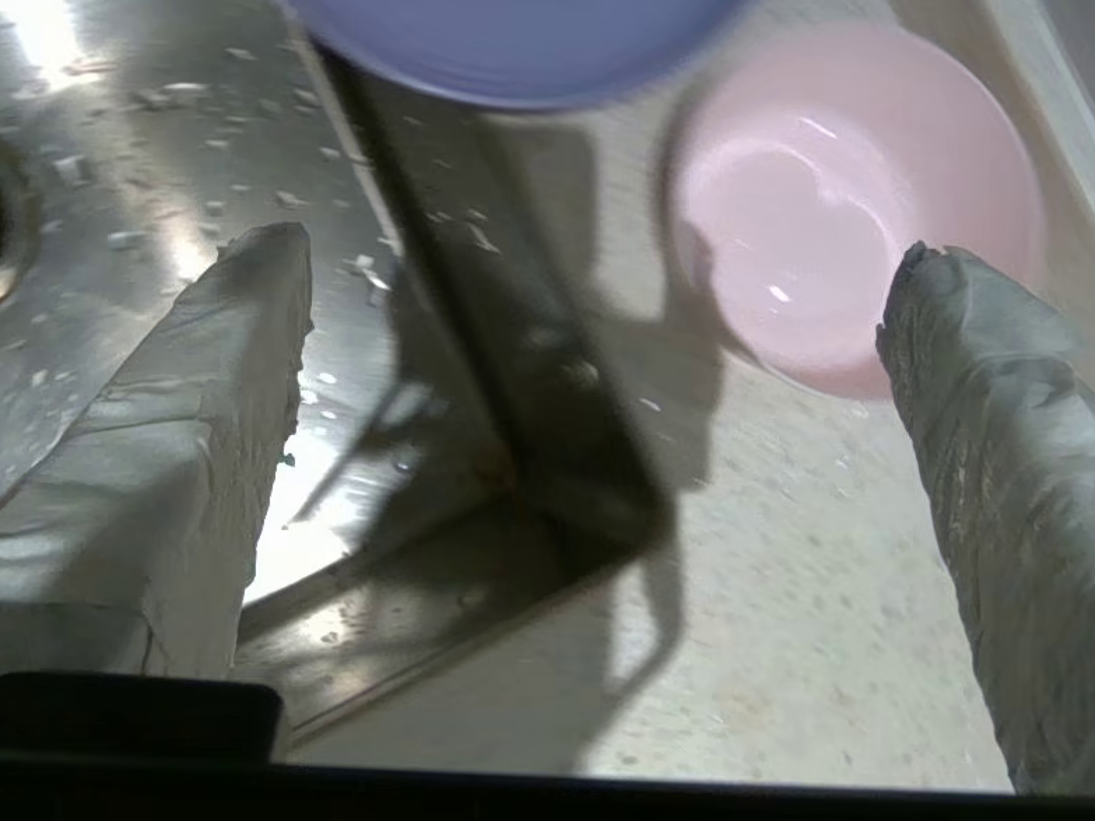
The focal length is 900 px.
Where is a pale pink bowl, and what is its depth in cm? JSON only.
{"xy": [849, 151], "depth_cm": 32.8}
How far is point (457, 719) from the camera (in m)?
0.284
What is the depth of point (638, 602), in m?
0.298
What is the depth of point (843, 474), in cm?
31.4
